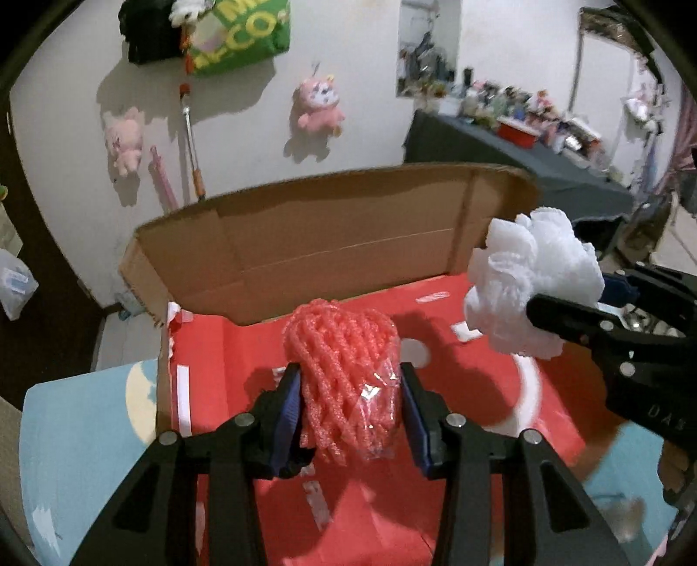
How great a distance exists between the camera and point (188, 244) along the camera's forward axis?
0.168 metres

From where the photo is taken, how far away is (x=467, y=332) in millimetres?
251

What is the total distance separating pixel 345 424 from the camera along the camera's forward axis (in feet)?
0.291

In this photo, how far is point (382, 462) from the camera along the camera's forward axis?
0.575 ft

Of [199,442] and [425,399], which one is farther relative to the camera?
[425,399]

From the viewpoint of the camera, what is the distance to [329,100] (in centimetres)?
74.2

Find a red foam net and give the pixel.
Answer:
[346, 388]

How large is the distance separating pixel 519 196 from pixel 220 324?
32.2 centimetres

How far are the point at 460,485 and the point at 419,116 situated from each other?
1.220 metres

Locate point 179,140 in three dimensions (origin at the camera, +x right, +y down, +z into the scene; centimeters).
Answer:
(-64.4, -61.4, 72.5)

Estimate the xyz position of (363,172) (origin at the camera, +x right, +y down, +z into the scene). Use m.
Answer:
(0.010, -0.093, 0.175)

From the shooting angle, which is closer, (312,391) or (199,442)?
(199,442)

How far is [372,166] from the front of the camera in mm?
1093

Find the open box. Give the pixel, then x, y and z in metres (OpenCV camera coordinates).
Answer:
(331, 244), at (-0.014, -0.048, 0.217)

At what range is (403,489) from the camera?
0.161m

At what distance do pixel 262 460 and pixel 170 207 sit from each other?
1212 millimetres

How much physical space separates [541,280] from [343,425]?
0.119 meters

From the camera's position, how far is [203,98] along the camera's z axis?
63.8cm

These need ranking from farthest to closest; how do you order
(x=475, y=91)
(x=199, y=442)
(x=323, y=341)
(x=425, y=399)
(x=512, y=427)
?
(x=475, y=91) → (x=512, y=427) → (x=323, y=341) → (x=425, y=399) → (x=199, y=442)

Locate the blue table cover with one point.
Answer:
(83, 436)
